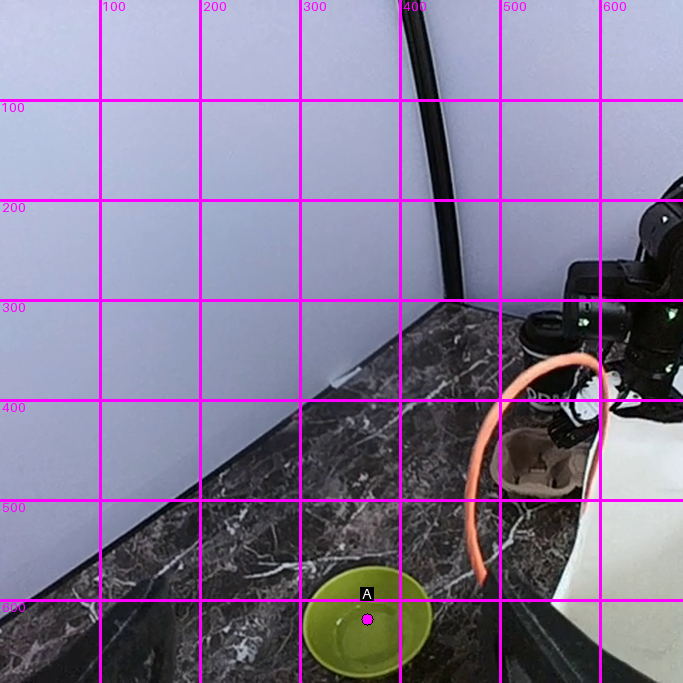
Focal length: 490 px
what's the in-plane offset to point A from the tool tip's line right by 4.4 centimetres and down by 31.7 centimetres
